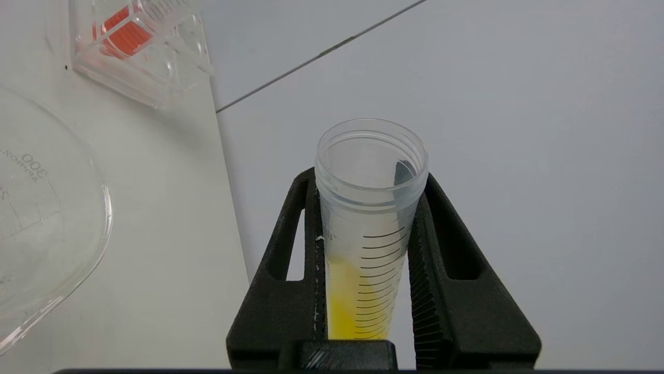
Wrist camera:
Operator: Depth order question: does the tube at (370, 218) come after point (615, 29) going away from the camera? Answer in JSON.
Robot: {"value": false}
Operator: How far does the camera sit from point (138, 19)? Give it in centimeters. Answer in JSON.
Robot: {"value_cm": 25.3}
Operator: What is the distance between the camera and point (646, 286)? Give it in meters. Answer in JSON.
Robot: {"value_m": 0.254}
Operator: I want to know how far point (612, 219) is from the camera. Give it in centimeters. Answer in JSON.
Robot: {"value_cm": 27.1}
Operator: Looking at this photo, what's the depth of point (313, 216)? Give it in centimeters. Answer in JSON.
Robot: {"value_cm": 10.7}
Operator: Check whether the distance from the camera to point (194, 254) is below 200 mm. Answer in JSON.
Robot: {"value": false}
